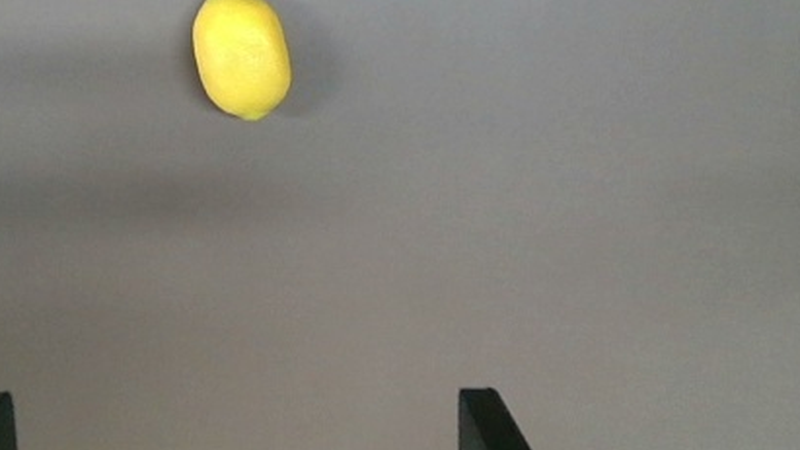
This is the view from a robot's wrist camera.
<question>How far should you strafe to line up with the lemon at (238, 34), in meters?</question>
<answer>0.018 m left.</answer>
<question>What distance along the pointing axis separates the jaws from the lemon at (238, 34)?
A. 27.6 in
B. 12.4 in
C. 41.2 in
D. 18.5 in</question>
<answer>B</answer>
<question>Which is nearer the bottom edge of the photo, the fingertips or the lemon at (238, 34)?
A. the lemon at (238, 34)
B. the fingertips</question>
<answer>B</answer>
